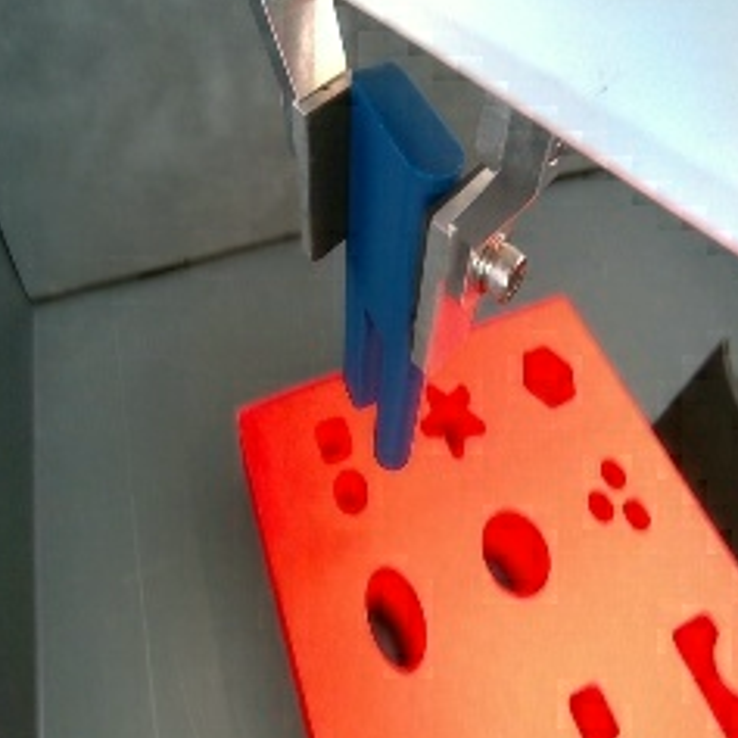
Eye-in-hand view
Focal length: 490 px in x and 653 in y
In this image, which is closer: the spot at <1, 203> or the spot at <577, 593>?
spot at <577, 593>
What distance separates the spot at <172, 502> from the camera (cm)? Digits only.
29.2
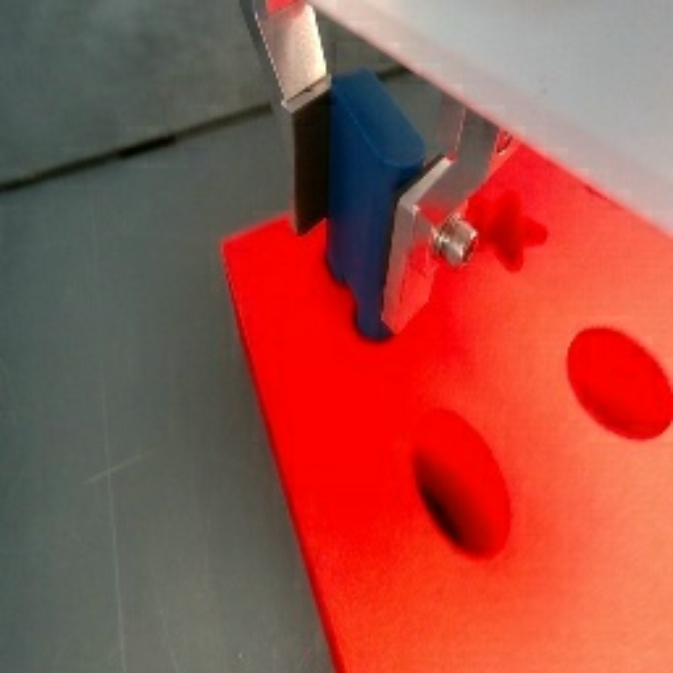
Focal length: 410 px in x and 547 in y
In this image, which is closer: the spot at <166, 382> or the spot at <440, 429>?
spot at <440, 429>
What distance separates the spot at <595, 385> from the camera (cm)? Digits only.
16.7
